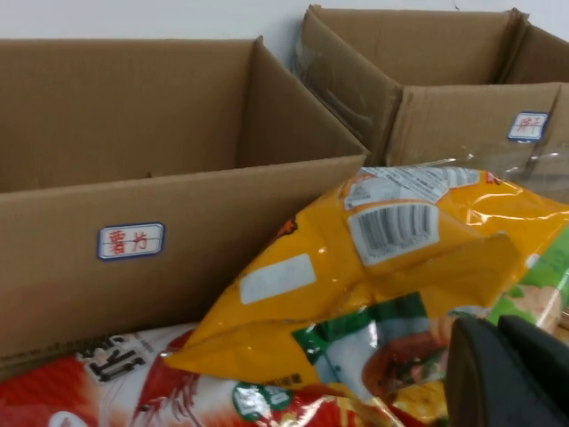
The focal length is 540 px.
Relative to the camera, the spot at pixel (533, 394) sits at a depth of 0.080 meters.
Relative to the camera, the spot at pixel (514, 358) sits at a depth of 0.091 meters.
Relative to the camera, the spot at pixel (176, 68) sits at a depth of 0.469 meters.
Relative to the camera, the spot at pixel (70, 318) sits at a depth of 0.331 meters.
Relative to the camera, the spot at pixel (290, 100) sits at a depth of 0.445 meters.
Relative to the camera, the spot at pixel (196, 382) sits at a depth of 0.265 meters.
